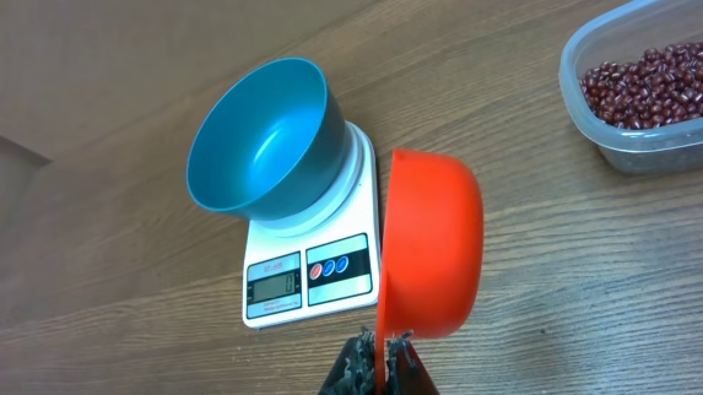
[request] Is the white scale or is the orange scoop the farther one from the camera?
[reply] white scale
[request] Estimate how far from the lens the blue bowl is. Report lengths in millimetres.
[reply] 443
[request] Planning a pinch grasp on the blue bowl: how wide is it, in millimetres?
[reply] 160
